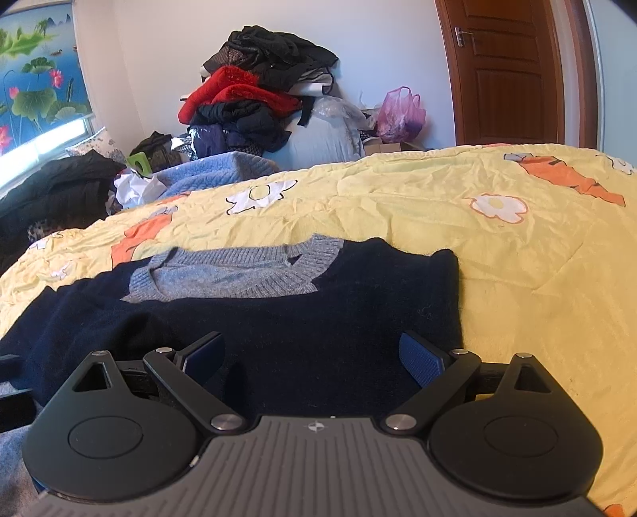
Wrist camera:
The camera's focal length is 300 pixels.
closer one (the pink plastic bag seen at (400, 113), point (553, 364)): point (553, 364)
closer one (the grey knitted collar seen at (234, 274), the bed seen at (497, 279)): bed
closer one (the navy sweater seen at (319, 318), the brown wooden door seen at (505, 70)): navy sweater
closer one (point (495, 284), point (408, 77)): point (495, 284)
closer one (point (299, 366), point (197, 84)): point (299, 366)
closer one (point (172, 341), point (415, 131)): point (172, 341)
